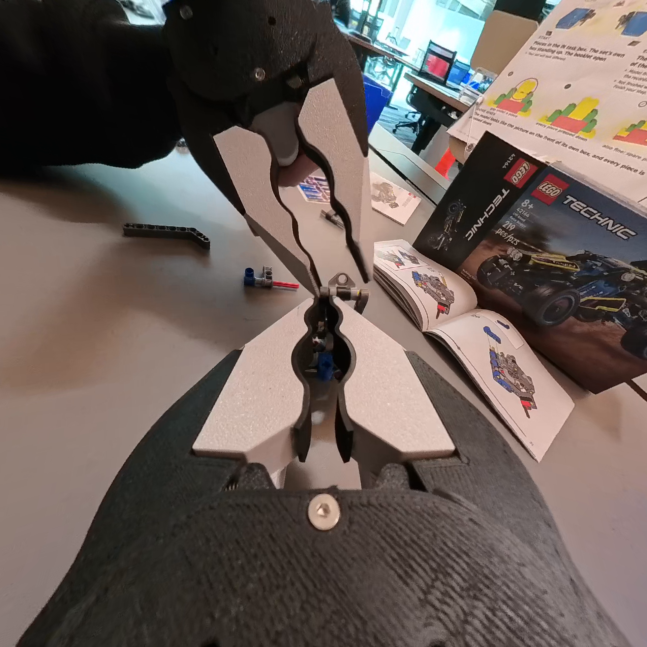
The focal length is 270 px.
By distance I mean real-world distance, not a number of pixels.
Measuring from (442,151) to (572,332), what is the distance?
279.8 cm

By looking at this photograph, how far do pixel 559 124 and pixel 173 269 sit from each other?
1.594 feet

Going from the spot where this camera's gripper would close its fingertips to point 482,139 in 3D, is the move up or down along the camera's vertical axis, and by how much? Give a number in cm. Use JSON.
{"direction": "up", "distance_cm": 17.1}

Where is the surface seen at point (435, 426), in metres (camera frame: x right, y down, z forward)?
(0.029, 0.026, 0.069)

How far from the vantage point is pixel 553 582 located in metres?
0.045

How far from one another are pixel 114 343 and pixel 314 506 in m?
0.174

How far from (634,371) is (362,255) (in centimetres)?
29.8

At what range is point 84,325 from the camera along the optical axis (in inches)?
6.64

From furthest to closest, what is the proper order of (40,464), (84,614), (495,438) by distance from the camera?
(40,464)
(495,438)
(84,614)

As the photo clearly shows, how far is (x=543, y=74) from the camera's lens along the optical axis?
0.366 m

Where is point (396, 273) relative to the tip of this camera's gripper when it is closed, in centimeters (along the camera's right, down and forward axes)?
(7.8, -4.0, 13.9)

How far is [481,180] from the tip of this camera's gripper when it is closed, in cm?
25.1

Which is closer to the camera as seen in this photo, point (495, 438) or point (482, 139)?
point (495, 438)

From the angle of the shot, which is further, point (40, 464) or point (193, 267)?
point (193, 267)

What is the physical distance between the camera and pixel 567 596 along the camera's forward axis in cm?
4.3

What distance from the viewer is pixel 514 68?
0.393m

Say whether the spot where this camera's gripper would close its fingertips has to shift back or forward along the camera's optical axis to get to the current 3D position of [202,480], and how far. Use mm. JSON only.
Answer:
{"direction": "back", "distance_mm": 95}

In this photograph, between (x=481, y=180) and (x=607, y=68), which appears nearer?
(x=481, y=180)

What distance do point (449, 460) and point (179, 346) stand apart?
17.1 centimetres

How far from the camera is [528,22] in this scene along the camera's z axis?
1351mm

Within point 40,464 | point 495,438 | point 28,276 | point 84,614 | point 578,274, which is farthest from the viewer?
point 578,274

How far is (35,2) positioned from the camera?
170 millimetres

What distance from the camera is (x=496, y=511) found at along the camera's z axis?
5.4 centimetres

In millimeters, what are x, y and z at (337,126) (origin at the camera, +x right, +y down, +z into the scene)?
(7, -102, 140)

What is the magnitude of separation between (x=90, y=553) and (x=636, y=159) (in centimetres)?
50.3

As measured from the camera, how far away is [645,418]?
290 mm

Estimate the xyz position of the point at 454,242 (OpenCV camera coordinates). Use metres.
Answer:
(0.156, -0.096, 0.324)
